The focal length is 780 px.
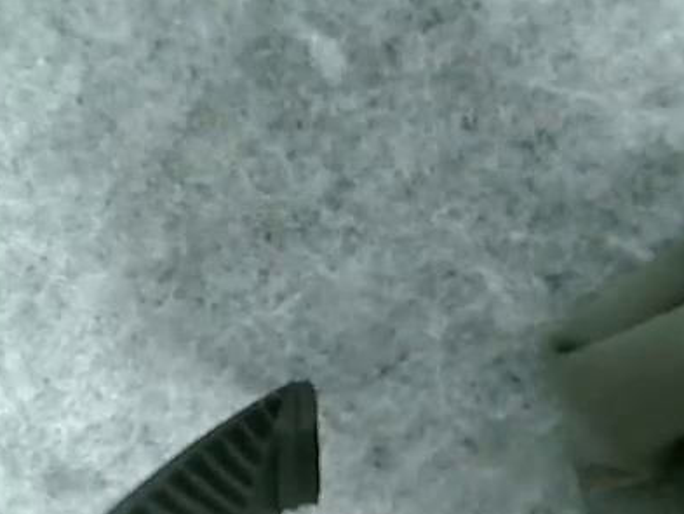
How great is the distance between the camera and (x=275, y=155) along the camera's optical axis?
0.120 m

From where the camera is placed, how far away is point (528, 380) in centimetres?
12.1

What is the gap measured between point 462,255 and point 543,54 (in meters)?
0.031

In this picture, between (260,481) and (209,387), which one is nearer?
(260,481)

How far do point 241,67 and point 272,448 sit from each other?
5.6 cm

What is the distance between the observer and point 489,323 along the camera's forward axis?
0.396 feet

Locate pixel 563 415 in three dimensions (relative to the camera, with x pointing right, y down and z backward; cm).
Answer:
(3.5, 2.5, -12.2)

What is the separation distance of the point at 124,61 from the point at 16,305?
4.3 cm

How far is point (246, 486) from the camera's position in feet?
0.332

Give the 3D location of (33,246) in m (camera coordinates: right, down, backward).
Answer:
(-0.049, -0.002, -0.127)

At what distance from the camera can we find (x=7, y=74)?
12.2 cm

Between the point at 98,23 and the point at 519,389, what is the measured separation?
8.5 centimetres

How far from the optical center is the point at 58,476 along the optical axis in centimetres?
13.3

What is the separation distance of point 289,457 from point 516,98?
6.1cm

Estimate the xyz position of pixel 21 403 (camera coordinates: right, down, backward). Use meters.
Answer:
(-0.053, 0.024, -0.132)

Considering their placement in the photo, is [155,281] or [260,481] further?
[155,281]

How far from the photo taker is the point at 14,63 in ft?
0.401

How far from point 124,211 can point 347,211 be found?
1.38 inches

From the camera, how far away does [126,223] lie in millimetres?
125

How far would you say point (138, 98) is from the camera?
0.121m
